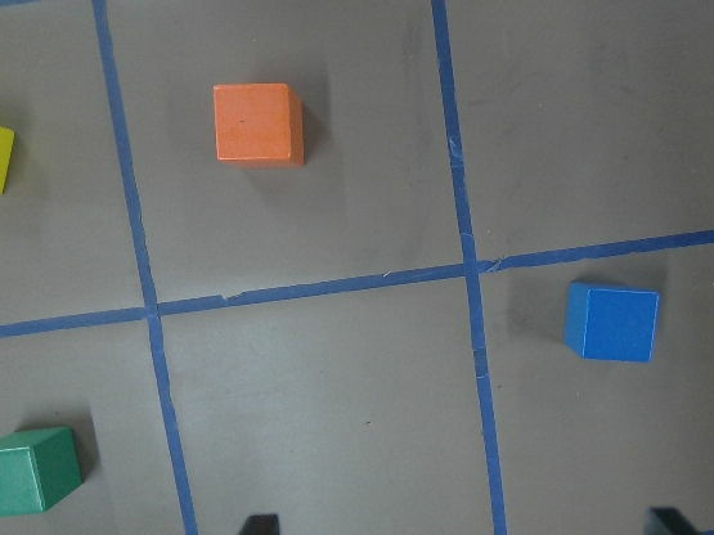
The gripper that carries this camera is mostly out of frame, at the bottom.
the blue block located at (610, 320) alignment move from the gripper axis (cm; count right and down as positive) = (+11.9, -2.2)
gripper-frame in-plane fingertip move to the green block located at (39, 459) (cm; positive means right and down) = (-27.9, +7.8)
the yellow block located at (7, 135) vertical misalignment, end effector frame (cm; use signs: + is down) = -15.1
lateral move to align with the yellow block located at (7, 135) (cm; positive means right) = -30.4
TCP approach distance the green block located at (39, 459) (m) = 0.255
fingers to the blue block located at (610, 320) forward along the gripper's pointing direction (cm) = 24.7
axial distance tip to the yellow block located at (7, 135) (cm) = 28.2
